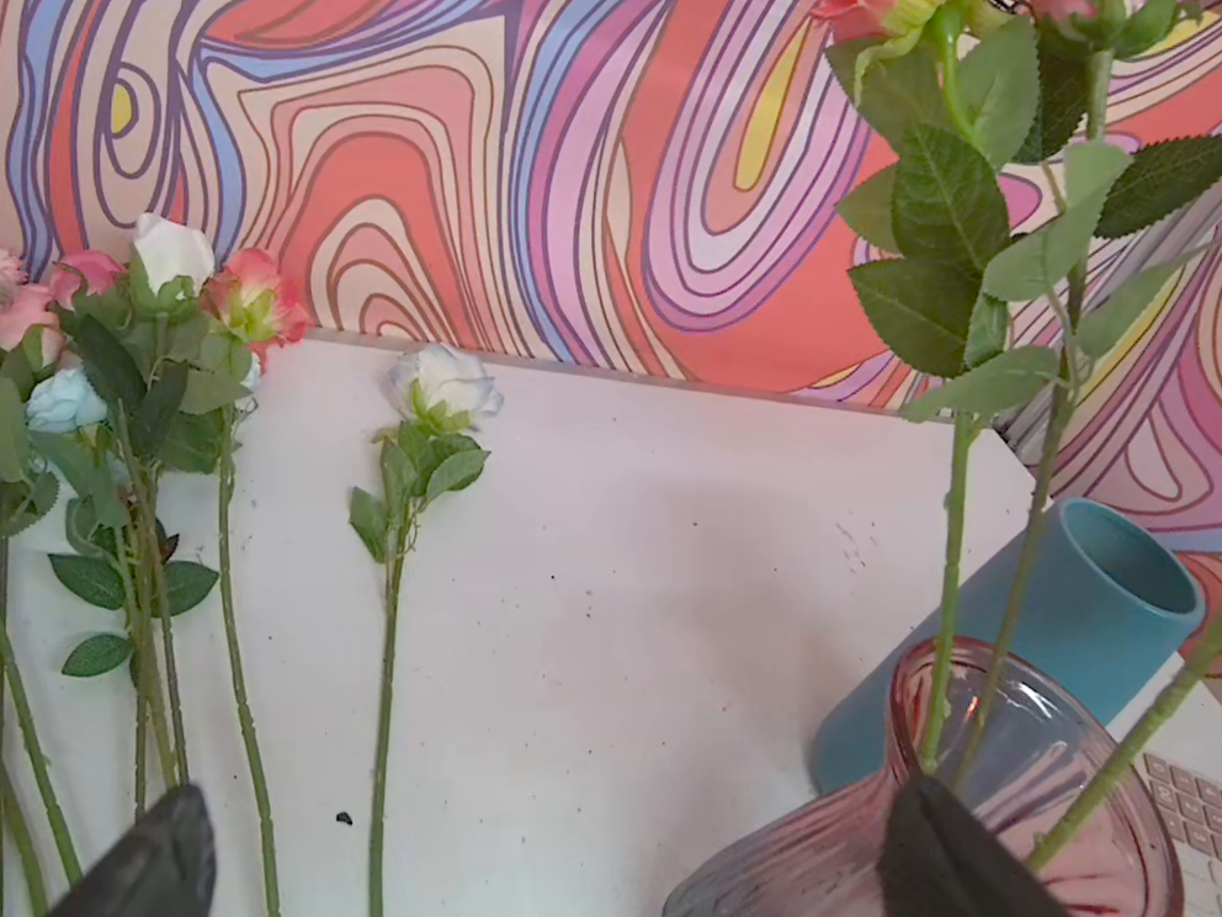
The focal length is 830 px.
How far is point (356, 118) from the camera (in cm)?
60.5
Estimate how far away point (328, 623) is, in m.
0.472
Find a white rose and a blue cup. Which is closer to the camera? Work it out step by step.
White rose: at (440, 385), depth ~ 58.9 cm
Blue cup: at (1114, 610), depth ~ 36.7 cm
Comparison: 36.7 < 58.9
Closer: blue cup
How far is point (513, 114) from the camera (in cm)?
63.3
